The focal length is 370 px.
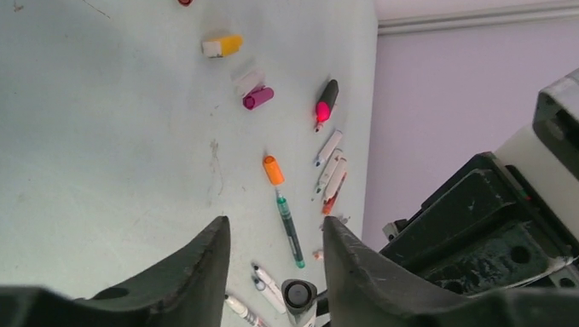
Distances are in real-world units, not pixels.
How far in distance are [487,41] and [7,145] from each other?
0.918 meters

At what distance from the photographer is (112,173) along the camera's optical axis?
7.24 inches

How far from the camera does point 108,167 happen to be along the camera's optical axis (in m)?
0.182

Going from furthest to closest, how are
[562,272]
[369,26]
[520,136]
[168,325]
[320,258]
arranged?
[369,26], [320,258], [520,136], [562,272], [168,325]

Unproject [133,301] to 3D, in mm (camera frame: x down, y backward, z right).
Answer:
(25, -65, -29)

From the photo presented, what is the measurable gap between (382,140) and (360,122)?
0.162 meters

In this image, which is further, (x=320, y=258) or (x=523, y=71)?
(x=523, y=71)

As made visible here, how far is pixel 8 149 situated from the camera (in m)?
0.138

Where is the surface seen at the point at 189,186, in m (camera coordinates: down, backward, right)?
(0.016, -0.243, -0.067)

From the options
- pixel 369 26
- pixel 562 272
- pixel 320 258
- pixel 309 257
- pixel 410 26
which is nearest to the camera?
pixel 562 272

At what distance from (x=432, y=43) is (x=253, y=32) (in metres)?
0.685

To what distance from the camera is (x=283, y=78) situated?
0.378 m

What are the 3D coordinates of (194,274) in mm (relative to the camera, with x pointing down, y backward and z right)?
(26, -85, -22)

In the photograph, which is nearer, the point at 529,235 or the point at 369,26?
the point at 529,235

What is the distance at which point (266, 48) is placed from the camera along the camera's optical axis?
34.0 centimetres

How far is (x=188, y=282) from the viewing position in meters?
0.080

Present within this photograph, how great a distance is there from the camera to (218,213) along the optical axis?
10.89 inches

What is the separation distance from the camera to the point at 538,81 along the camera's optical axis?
0.774m

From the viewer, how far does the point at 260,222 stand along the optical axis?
344 mm

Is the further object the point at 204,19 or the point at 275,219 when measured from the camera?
the point at 275,219

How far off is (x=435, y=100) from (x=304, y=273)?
1.862 ft

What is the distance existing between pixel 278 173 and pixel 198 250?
25.1 centimetres

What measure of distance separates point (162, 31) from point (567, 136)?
0.676ft
